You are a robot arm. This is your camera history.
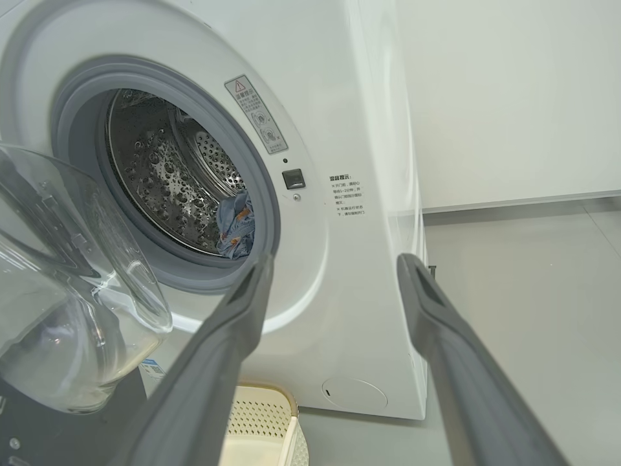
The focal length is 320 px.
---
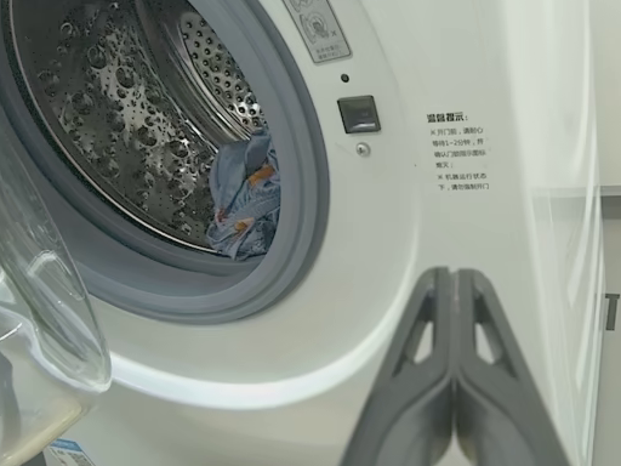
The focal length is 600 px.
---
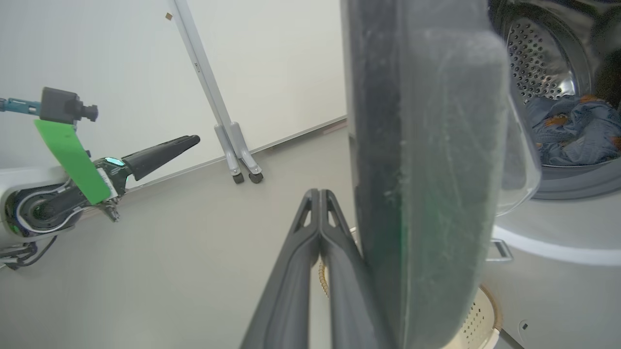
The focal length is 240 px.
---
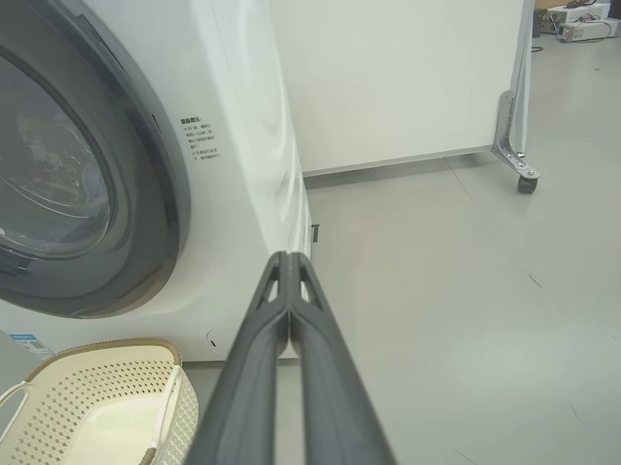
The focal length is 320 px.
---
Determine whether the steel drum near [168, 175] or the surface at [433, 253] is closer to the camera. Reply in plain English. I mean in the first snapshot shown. Of the steel drum near [168, 175] and the surface at [433, 253], the camera is closer to the steel drum near [168, 175].
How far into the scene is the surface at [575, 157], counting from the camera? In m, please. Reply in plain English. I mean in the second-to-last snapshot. The z-distance from the camera to the surface at [575, 157] is 0.249m.
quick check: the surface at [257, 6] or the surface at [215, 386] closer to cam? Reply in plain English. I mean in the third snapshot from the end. Between the surface at [257, 6] and the surface at [215, 386], the lens is nearest to the surface at [257, 6].
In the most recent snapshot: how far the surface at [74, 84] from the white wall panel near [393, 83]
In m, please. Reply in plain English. As the crow flies, the surface at [74, 84] to the white wall panel near [393, 83] is 0.752m.
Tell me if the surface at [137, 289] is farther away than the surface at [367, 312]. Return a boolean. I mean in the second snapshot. true
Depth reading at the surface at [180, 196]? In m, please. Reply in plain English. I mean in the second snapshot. Along the camera's viewing axis, the surface at [180, 196] is 0.722m out.
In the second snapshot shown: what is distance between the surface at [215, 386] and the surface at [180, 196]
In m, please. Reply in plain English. distance from the surface at [215, 386] to the surface at [180, 196] is roughly 0.272m
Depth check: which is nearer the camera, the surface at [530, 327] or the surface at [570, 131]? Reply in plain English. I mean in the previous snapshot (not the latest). From the camera's viewpoint, the closer of the surface at [530, 327] and the surface at [570, 131] is the surface at [570, 131].
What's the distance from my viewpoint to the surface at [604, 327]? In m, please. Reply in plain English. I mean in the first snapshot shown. From the lens, the surface at [604, 327] is about 0.562m away.
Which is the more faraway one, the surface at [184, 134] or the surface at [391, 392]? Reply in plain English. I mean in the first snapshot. In terms of distance to the camera, between the surface at [184, 134] and the surface at [391, 392] the larger belongs to the surface at [184, 134].
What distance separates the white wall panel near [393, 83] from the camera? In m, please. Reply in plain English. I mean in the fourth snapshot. Looking through the camera, the white wall panel near [393, 83] is about 0.830m away.
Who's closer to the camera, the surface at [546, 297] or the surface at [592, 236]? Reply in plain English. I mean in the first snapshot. Between the surface at [546, 297] and the surface at [592, 236], the one that comes first in depth is the surface at [546, 297].
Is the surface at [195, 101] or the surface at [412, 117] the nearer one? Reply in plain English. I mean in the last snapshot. Between the surface at [195, 101] and the surface at [412, 117], the one more in the foreground is the surface at [195, 101].
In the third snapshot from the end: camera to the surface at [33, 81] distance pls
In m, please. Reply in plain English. Measured from the camera, the surface at [33, 81] is 0.551m away.
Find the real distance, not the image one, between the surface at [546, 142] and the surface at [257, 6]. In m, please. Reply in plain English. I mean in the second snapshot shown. A string stretched from the surface at [546, 142] to the surface at [257, 6] would measure 0.174m.
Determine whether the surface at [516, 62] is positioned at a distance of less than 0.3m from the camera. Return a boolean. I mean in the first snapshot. false
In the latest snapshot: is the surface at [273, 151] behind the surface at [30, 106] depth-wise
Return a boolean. true
